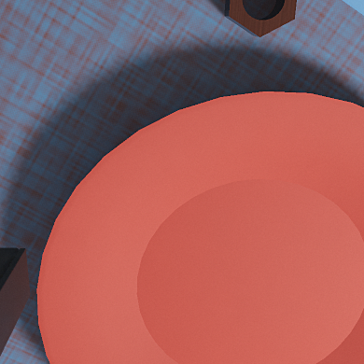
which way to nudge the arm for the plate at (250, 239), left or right right
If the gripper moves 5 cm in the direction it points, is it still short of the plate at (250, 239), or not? yes
